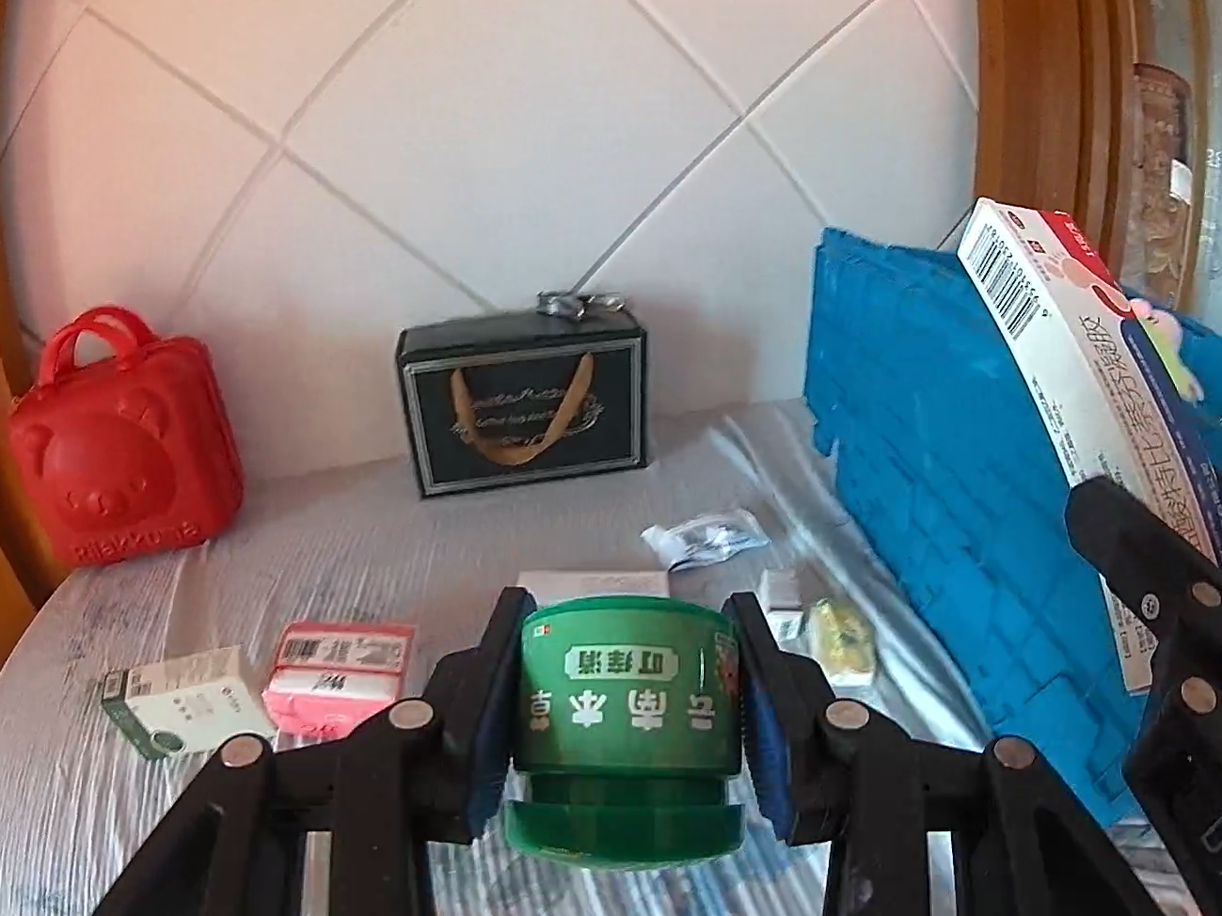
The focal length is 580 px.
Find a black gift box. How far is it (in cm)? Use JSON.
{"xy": [507, 396], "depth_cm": 61.4}
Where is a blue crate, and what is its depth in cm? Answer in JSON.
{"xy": [951, 481], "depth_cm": 34.2}
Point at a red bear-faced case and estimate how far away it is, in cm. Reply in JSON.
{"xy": [125, 451], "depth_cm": 44.4}
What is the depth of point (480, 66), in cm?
54.7
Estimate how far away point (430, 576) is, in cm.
53.6
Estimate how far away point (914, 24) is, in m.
0.65
